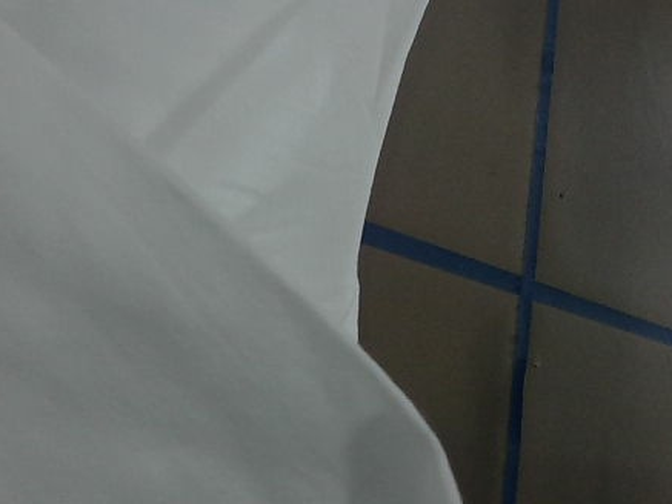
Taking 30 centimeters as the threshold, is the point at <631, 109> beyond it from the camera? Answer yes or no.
Yes
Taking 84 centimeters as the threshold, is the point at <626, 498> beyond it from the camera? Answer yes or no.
No
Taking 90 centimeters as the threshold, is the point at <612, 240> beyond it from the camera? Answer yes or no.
No
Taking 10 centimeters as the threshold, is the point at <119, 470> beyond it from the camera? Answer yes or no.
Yes
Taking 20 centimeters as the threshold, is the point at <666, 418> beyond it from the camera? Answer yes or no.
Yes
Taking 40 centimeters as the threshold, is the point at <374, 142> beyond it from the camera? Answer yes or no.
No
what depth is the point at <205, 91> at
26.3 centimeters
